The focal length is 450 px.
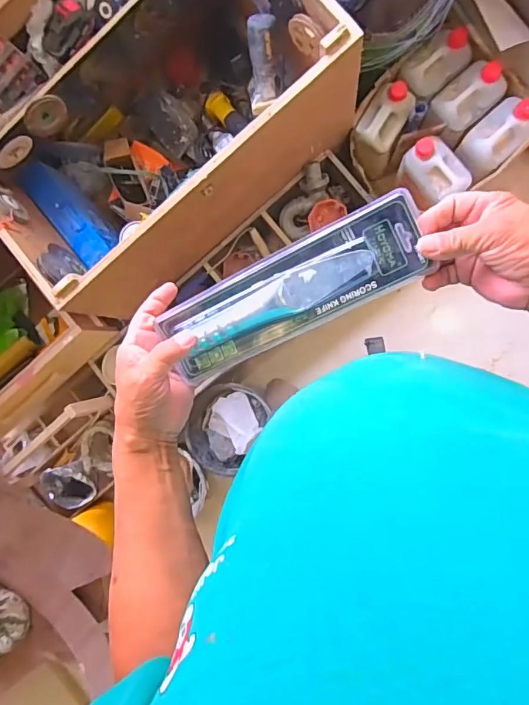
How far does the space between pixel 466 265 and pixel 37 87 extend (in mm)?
1088

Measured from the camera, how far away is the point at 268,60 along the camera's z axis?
3.413ft

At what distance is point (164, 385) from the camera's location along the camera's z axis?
42.1 cm

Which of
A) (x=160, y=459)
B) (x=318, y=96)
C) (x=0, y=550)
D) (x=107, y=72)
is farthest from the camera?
(x=0, y=550)

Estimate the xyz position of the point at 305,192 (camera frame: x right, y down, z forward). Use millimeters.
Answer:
(108, -424, 1184)

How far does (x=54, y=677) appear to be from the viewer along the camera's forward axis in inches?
50.24

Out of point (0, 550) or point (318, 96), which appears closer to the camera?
point (318, 96)

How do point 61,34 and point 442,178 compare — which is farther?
point 442,178

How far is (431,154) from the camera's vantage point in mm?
1137

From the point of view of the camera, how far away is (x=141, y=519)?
0.413m

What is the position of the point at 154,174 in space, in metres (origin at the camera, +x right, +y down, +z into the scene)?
(-0.328, -0.532, 1.337)

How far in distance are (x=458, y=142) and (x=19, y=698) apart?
75.31 inches

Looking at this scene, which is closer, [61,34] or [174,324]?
[174,324]

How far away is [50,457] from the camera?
1.434m

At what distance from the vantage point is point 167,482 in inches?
17.13

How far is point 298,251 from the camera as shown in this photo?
42.0 centimetres

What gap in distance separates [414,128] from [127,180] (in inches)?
32.20

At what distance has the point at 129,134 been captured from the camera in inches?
54.42

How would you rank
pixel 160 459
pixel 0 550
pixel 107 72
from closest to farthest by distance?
pixel 160 459 → pixel 107 72 → pixel 0 550

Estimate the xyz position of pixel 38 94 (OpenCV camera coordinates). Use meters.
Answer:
(-0.505, -0.576, 0.998)

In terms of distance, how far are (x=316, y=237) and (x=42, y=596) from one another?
125.1cm

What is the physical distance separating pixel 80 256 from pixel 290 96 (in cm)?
67.7

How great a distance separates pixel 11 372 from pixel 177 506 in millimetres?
970
